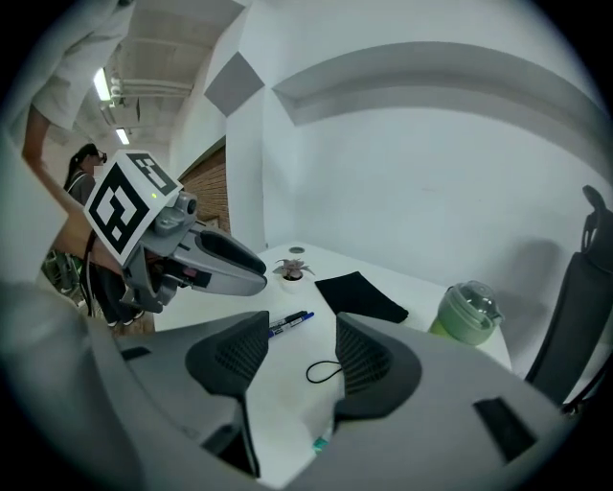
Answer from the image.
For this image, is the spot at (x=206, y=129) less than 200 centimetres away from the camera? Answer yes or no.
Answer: yes
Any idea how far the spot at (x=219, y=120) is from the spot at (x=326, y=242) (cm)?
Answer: 118.0 centimetres
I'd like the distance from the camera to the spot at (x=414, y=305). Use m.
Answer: 0.293 metres
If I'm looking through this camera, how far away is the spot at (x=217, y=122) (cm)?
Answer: 81.9 centimetres
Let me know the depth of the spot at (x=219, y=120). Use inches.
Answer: 31.3 inches
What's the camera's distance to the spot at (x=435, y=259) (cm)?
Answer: 40.3 centimetres
